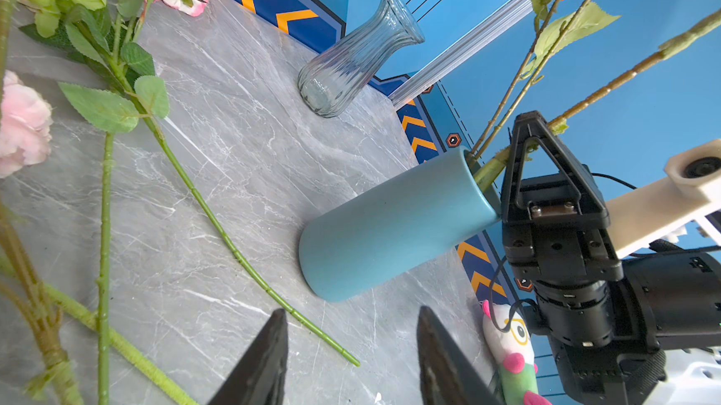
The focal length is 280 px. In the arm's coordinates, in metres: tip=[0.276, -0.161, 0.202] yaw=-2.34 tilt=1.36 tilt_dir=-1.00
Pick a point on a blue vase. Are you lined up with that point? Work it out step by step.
Blue vase: pixel (403, 223)
Where the gripper would land if it went straight down: (137, 398)
Error right in the picture ≈ 0.119 m
Error up in the picture ≈ 0.118 m
Picture right, in the arm's axes = (cos(yaw), sin(yaw)) = (cos(-2.34), sin(-2.34)) = (-0.696, -0.718)
Picture up, in the arm's axes = (-sin(yaw), cos(yaw)) = (0.718, -0.696)
Move = error right * picture right + error up * picture up = 0.119 * (-0.696, -0.718) + 0.118 * (0.718, -0.696) = (0.002, -0.168) m
Goal = tip + move = (0.276, -0.161) + (0.002, -0.168) = (0.278, -0.329) m
Distance to move = sqrt(0.002^2 + (-0.168)^2) = 0.168 m
Lined up (within 0.02 m)? 0.168 >= 0.02, so no
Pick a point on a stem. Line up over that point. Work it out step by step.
Stem: pixel (110, 136)
Where the gripper would land if it went straight down: (137, 398)
Error right in the picture ≈ -0.101 m
Error up in the picture ≈ 0.143 m
Picture right, in the arm's axes = (cos(yaw), sin(yaw)) = (cos(-2.34), sin(-2.34)) = (-0.696, -0.718)
Picture up, in the arm's axes = (-sin(yaw), cos(yaw)) = (0.718, -0.696)
Move = error right * picture right + error up * picture up = -0.101 * (-0.696, -0.718) + 0.143 * (0.718, -0.696) = (0.173, -0.027) m
Goal = tip + move = (0.276, -0.161) + (0.173, -0.027) = (0.449, -0.188) m
Distance to move = sqrt(0.173^2 + (-0.027)^2) = 0.175 m
Lined up before the move (within 0.02 m)? 0.175 >= 0.02, so no
